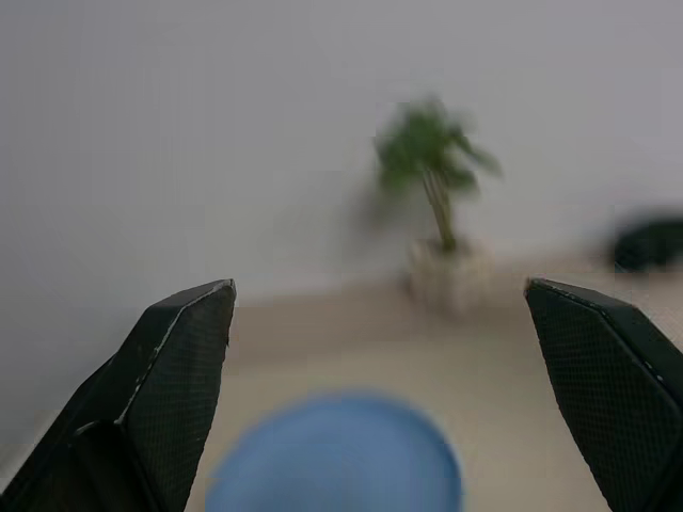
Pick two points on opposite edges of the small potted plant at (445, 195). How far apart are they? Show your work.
Physical size ≈ 29.7 cm
Opposite edges: (418, 101), (476, 301)
Apparent size = √((476 - 418)² + (301 - 101)²) = 208 px
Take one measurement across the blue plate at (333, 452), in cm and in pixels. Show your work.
Physical size ≈ 18.2 cm
Opposite edges: (232, 452), (451, 452)
Apparent size = 451 - 232 = 219 px
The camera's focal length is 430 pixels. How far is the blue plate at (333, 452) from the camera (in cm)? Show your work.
Distance from the camera = focal length × physical size / apparent size = 430 × 18.2 / 219 = 35.7 cm
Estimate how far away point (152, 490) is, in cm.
6.2
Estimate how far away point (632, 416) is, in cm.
6.6
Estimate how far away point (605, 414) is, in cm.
7.3
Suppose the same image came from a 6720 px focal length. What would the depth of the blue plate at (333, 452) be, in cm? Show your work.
Distance from the camera = focal length × physical size / apparent size = 6720 × 18.2 / 219 = 558.5 cm
